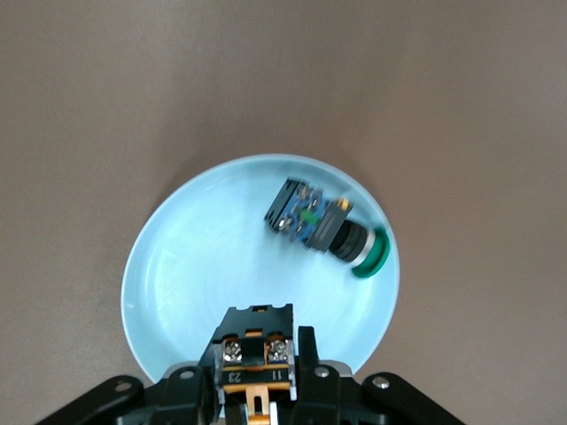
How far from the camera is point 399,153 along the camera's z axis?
0.246m

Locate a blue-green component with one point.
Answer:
(322, 232)

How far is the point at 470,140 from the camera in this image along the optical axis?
25.9 cm

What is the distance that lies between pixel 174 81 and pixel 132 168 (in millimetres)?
58

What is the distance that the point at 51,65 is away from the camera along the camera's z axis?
0.608ft

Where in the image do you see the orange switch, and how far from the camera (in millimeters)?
(256, 355), 117 millimeters

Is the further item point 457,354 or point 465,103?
point 457,354

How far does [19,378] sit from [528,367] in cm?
41.7

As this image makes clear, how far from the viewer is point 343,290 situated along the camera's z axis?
255 millimetres

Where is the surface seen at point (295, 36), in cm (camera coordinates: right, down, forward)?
(0.6, -11.2, 21.3)

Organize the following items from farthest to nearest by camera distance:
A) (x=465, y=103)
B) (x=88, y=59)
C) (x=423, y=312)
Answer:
(x=423, y=312), (x=465, y=103), (x=88, y=59)

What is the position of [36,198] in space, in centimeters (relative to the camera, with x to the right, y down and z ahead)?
(-14.4, -1.0, 19.7)

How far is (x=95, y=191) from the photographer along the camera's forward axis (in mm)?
203

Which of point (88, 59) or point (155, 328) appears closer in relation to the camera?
point (88, 59)

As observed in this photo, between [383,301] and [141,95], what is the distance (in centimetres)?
21.1

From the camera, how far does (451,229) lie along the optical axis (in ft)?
0.890

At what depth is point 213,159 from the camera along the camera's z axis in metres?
0.217

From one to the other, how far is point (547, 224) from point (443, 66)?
170 millimetres

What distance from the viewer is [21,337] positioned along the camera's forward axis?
0.210 m
